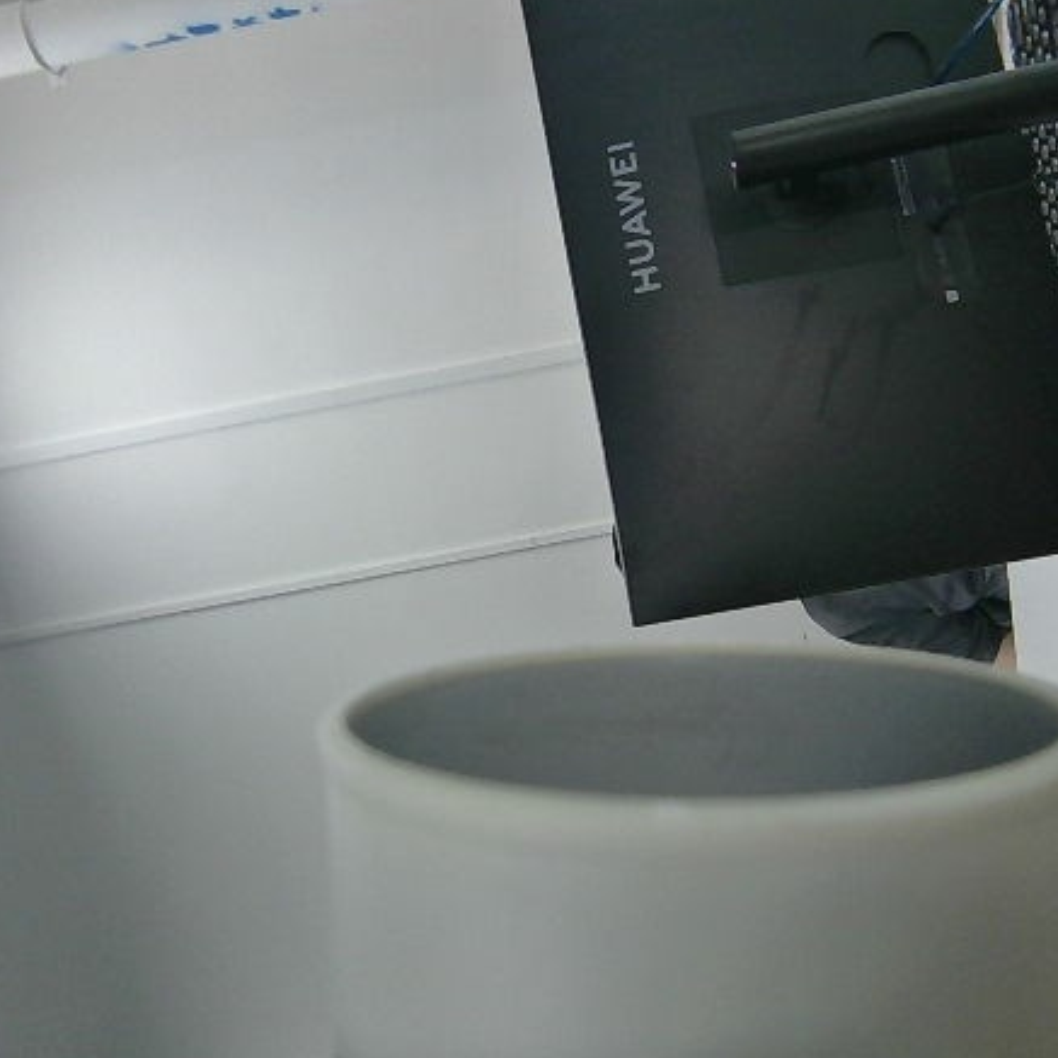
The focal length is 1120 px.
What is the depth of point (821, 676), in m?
0.158
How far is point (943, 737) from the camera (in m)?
0.155
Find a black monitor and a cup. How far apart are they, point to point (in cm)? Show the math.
Black monitor: at (834, 376), depth ≈ 72.9 cm
Cup: at (613, 858), depth ≈ 8.7 cm
Gap in the image plane ≈ 17.8 cm
Depth gap = 72.9 - 8.7 = 64.2 cm
Total distance = sqrt(gap in the image plane^2 + depth gap^2) = sqrt(17.8^2 + 64.2^2) = 66.6 cm
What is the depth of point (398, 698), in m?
0.141
